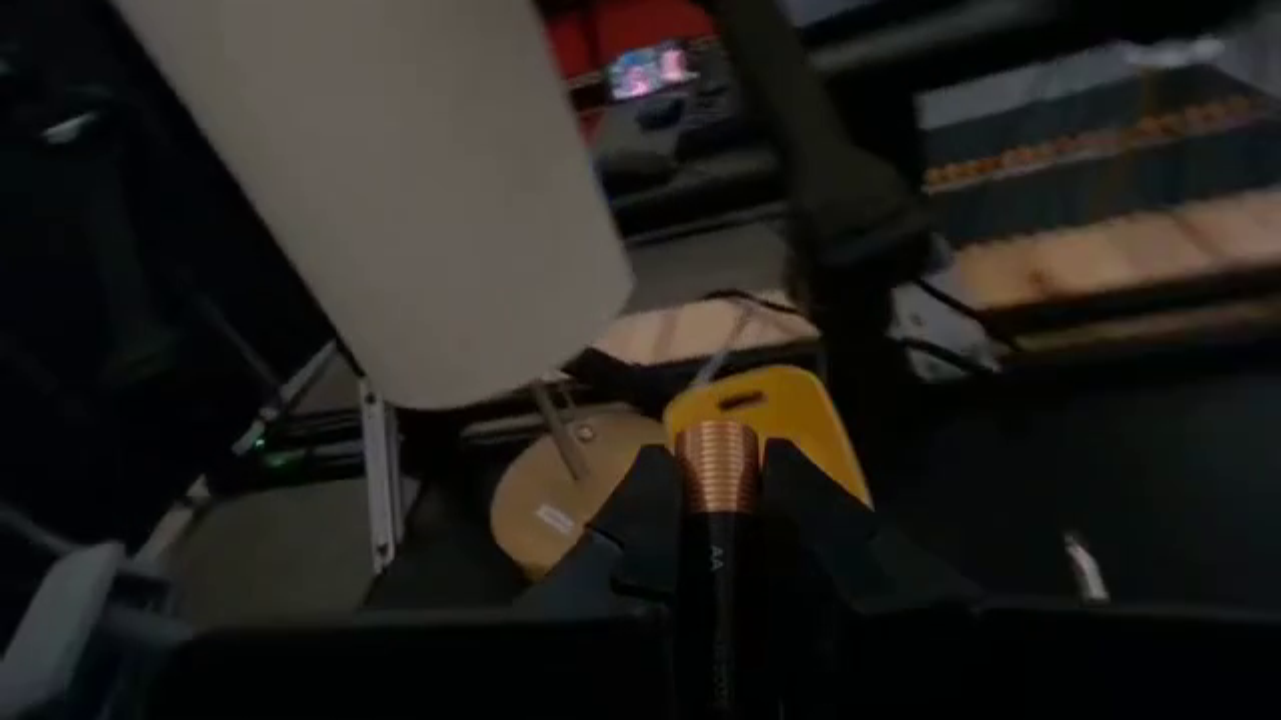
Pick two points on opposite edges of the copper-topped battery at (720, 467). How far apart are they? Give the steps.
Physical span ≈ 1.1 cm
Endpoints: (683, 467), (757, 467)
Span in the image = 757 - 683 = 74 px
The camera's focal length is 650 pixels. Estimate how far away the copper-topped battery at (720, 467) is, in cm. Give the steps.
Depth = focal length · physical span / span in the image = 650 · 1.1 / 74 = 9.7 cm
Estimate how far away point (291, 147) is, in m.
0.258
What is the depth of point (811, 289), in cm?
42.0
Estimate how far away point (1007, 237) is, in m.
0.574
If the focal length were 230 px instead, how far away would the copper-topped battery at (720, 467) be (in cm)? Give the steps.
Depth = focal length · physical span / span in the image = 230 · 1.1 / 74 = 3.4 cm
